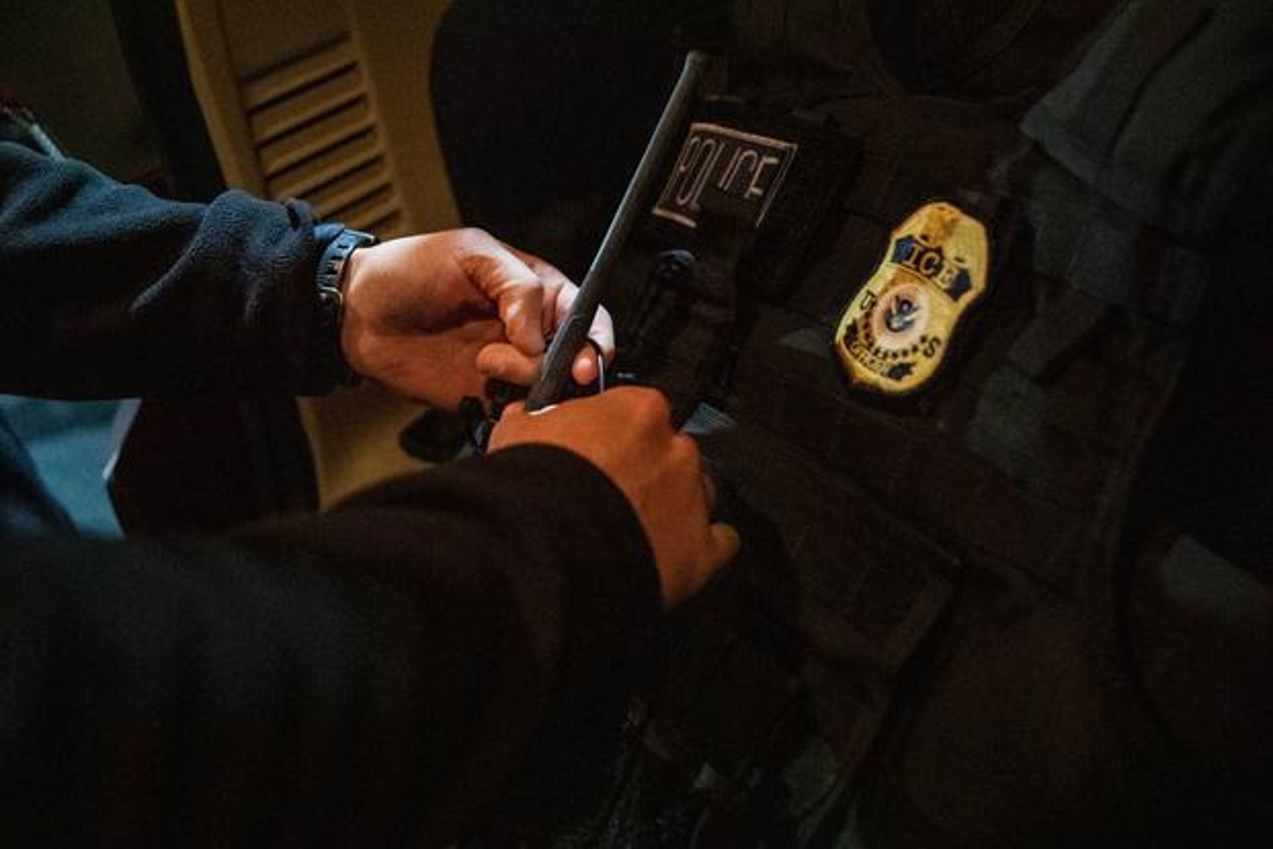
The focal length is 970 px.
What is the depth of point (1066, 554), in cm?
37.3
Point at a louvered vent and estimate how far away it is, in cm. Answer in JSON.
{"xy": [324, 140], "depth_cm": 58.1}
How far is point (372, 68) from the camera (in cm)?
57.5
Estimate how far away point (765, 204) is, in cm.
46.3
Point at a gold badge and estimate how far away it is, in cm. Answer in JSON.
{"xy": [915, 300], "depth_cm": 41.4}
